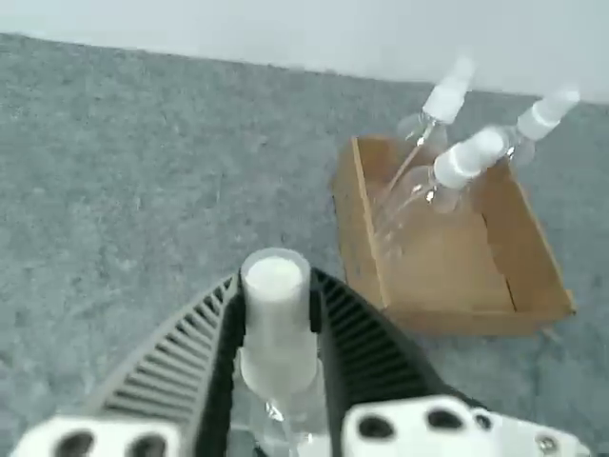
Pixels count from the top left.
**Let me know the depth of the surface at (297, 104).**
The surface at (297, 104) sits about 511 millimeters away.

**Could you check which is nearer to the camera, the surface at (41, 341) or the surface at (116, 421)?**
Pretty sure it's the surface at (116, 421).

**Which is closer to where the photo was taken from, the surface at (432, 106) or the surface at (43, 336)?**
That's the surface at (43, 336).

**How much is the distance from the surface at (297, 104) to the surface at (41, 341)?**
Somewhere around 355 millimeters.

